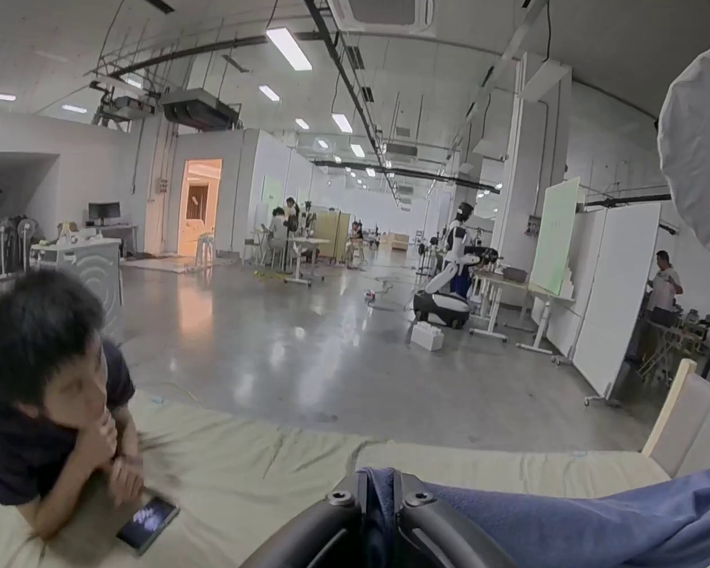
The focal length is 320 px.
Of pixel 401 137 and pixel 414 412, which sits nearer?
pixel 414 412

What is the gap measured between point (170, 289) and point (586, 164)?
25.540 ft

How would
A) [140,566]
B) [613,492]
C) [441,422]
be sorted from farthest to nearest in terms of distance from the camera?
1. [441,422]
2. [613,492]
3. [140,566]

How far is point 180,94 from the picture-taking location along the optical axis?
5119 millimetres

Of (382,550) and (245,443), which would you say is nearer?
(382,550)

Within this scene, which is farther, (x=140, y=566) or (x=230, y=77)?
(x=230, y=77)

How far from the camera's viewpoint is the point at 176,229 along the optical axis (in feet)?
21.692

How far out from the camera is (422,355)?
2850mm

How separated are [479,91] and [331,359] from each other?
6095 mm

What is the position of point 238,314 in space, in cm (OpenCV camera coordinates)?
(-130.2, 31.4, 346.1)

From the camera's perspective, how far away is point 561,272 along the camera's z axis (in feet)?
10.367

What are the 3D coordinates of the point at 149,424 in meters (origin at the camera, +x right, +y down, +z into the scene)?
(-0.601, 0.371, 0.749)

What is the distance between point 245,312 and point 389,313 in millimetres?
1778

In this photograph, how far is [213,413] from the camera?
860mm

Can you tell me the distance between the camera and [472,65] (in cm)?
503.9

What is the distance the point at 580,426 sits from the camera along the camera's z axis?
1756 millimetres

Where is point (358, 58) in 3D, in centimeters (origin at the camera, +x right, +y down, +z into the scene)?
(-1.4, -463.6, 568.4)

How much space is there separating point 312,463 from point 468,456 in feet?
1.428

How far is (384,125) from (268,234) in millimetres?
3815

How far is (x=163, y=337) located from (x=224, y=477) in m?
2.438

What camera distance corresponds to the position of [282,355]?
252.8 cm

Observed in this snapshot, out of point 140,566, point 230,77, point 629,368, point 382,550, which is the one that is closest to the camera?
point 382,550

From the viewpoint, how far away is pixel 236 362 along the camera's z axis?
2.321 metres
